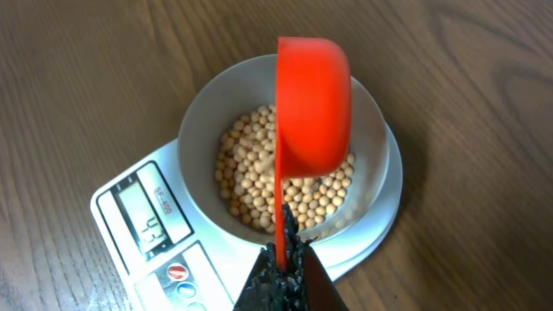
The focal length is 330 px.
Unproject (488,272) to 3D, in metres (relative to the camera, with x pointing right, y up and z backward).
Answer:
(0.153, -0.085, -0.230)

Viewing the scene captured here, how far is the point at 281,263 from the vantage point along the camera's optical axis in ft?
0.28

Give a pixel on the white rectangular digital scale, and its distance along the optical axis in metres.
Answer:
(146,230), 0.234 metres

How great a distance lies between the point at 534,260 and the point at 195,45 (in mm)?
334

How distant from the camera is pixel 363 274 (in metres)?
0.23

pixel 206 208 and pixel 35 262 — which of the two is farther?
pixel 35 262

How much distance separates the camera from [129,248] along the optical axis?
9.12 inches

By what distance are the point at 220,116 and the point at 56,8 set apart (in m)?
0.26

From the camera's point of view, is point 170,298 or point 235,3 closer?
point 170,298

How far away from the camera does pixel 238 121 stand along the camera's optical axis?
0.23m

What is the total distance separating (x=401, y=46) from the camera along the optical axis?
0.999 feet

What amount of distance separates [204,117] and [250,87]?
3.7 cm

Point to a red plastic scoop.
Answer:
[312,108]

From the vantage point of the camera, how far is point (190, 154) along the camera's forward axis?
0.630ft

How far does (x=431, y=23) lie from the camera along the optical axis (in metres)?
0.31

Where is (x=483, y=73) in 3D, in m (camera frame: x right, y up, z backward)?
(0.187, 0.074, -0.290)

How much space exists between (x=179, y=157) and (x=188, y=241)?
76mm

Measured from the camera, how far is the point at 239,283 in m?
0.21
